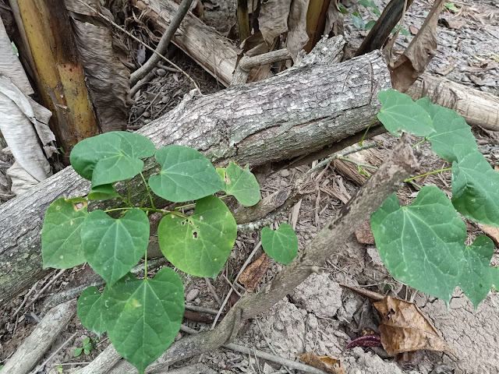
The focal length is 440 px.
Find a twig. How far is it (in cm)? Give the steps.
Position in the image: (97, 284)
Opposite edges: (43, 307), (168, 260)
Span in the image = sqrt((168 - 43)**2 + (307 - 260)**2) = 134 px
Actual span ~ 21.9 cm
Depth = focal length * actual span / span in the image = 440 * 21.9 / 134 = 71.9 cm
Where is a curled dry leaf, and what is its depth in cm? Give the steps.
Position in the image: (407, 328)
Opposite edges: (373, 304), (454, 354)
Span in the image = sqrt((454 - 373)**2 + (354 - 304)**2) = 95 px
Actual span ~ 15.8 cm
Depth = focal length * actual span / span in the image = 440 * 15.8 / 95 = 73.2 cm
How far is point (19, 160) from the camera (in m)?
0.873
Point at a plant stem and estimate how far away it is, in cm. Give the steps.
Position in the image: (428, 174)
Opposite edges: (404, 181), (451, 167)
Span in the image = sqrt((451 - 404)**2 + (181 - 167)**2) = 49 px
Actual span ~ 6.6 cm
Depth = focal length * actual span / span in the image = 440 * 6.6 / 49 = 59.3 cm
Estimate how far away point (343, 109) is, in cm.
76.6
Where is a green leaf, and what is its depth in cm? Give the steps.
Position in the image: (422, 241)
Opposite edges: (394, 193), (450, 299)
Span in the image = sqrt((450 - 394)**2 + (299 - 193)**2) = 120 px
Actual span ~ 14.1 cm
Depth = focal length * actual span / span in the image = 440 * 14.1 / 120 = 51.7 cm
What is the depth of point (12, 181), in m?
0.891
